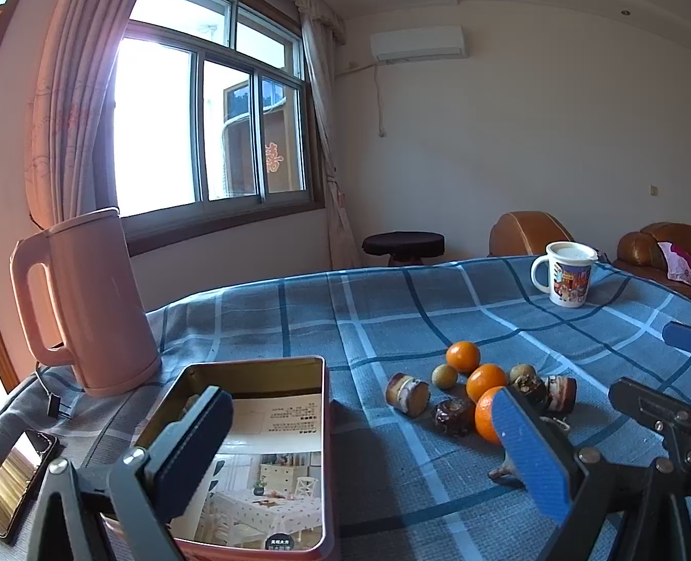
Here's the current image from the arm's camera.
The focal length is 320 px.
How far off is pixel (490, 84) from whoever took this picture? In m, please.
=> 1.995m.
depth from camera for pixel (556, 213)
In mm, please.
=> 2104mm.
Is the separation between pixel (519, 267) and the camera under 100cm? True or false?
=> True.
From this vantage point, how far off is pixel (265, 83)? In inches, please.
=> 71.8in.
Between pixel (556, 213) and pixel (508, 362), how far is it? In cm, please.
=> 243.9cm.
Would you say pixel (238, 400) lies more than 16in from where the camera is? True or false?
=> False.
